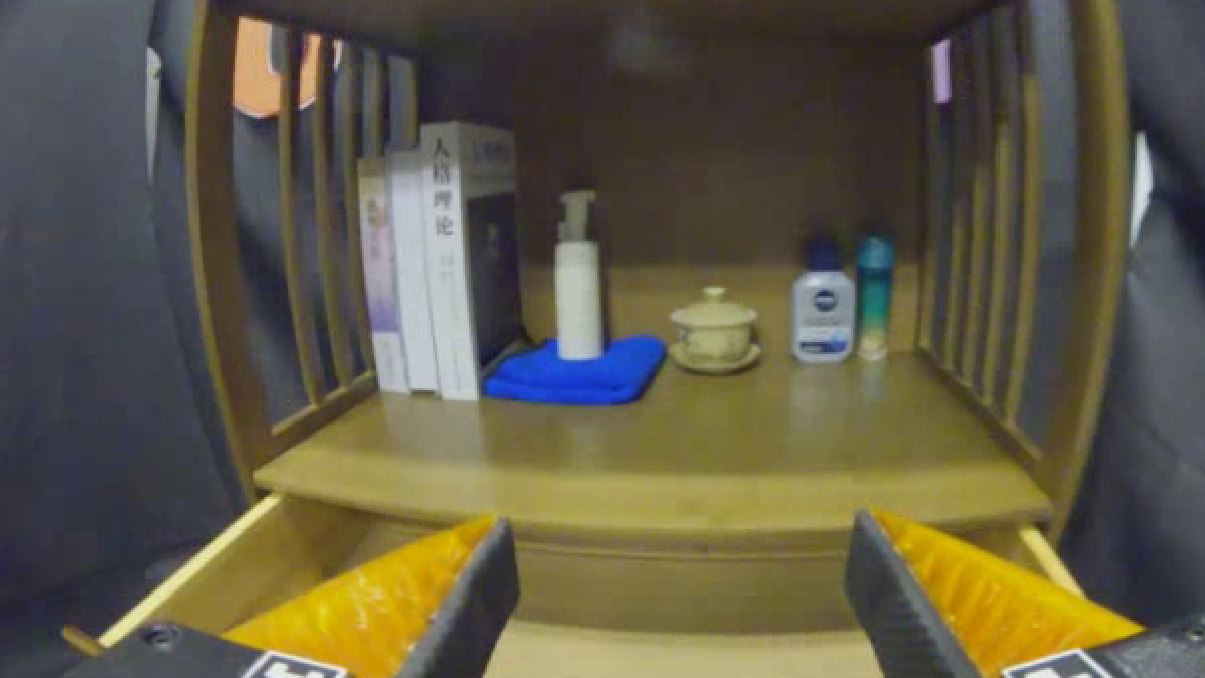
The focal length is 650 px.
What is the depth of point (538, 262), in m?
0.686
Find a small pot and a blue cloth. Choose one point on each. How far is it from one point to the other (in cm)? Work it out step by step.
Small pot: pixel (717, 324), depth ≈ 60.7 cm
Blue cloth: pixel (538, 375), depth ≈ 57.0 cm
Difference in the image plane ≈ 17.1 cm
Depth difference = 60.7 - 57.0 = 3.7 cm
Straight-line distance = √(difference in the image plane² + depth difference²) = √(17.1² + 3.7²) = 17.5 cm
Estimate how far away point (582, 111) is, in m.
0.666
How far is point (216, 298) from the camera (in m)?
0.361
